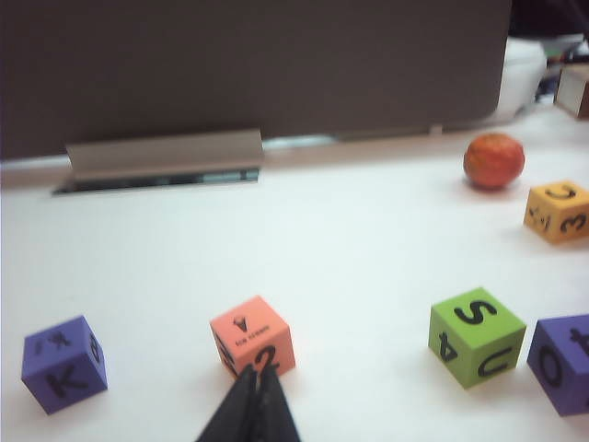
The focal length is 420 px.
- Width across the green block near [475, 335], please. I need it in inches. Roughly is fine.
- 3 inches wide.
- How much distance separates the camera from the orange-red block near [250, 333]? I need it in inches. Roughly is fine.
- Maybe 14 inches.
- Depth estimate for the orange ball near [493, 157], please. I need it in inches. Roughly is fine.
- Roughly 22 inches from the viewpoint.
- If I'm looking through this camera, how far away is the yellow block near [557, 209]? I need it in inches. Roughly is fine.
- The camera is 18 inches from the yellow block near [557, 209].
